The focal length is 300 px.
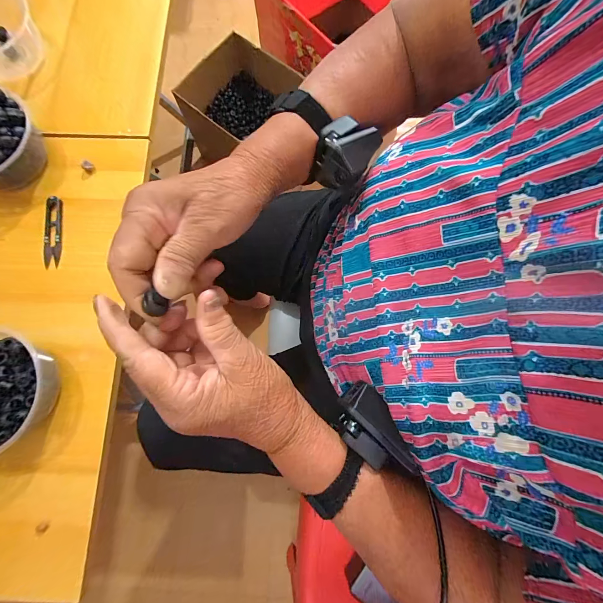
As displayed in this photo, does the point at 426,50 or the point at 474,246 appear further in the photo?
the point at 426,50

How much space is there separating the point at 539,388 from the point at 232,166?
220 mm

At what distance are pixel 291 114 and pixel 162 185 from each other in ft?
0.387

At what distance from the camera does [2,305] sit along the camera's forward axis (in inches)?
15.22

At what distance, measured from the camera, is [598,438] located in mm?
119

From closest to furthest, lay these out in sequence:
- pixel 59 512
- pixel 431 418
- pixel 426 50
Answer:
pixel 431 418 < pixel 426 50 < pixel 59 512

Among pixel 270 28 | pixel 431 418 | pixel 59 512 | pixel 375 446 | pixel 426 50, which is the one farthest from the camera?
pixel 270 28

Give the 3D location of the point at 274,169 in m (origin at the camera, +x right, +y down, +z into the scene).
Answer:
(-0.020, -0.099, 0.221)

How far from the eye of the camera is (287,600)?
2.559 ft

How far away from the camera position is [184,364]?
0.735ft

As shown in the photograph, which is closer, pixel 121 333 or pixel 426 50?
pixel 121 333

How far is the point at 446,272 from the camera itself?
188 mm

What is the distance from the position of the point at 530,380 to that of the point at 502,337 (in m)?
0.023

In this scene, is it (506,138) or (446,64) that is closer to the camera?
(506,138)

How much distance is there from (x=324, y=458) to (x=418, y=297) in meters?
0.131

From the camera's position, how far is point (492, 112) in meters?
0.168

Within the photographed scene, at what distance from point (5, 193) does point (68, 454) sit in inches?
14.74

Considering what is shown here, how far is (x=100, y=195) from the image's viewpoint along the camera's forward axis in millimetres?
430

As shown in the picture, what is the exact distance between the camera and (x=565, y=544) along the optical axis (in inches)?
5.05

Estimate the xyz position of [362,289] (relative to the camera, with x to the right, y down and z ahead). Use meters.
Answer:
(0.051, -0.010, 0.246)

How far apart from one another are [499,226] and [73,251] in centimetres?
48.8

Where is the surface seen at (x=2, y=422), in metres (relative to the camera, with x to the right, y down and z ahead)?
(-0.325, 0.131, 0.321)

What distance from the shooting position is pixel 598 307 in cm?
11.9
